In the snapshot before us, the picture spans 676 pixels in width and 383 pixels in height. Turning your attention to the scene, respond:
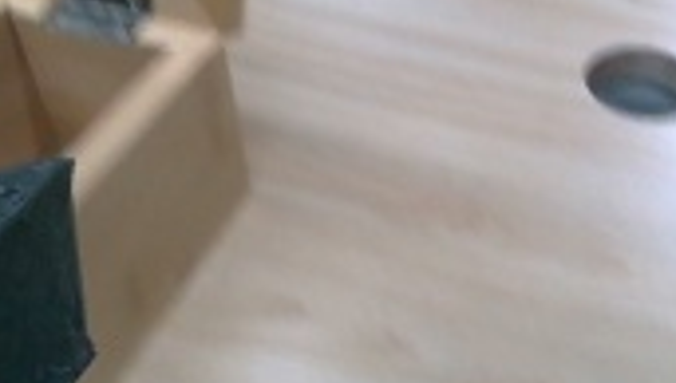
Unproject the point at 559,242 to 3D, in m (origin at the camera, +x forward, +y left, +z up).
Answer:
(0.304, -0.079, -0.018)

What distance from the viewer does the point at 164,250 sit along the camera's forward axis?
28.8 cm

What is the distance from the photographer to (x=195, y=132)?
290mm

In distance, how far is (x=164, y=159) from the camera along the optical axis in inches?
10.93

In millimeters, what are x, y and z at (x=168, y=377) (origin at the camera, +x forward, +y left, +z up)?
(280, 53, -58)

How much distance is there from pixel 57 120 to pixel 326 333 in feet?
0.417

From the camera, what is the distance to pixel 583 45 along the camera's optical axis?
0.382 meters

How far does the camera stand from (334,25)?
1.336ft

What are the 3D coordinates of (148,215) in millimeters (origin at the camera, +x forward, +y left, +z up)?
(275, 59, -7)

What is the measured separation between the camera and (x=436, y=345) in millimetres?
279

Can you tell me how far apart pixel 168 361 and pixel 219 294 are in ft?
0.097

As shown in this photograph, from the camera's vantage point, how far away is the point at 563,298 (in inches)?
11.31

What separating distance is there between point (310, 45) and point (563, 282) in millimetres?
169

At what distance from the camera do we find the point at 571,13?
15.77 inches

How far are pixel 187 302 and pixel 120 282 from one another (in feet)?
0.113

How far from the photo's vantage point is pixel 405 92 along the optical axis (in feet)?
1.210

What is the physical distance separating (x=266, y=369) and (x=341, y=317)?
30 millimetres
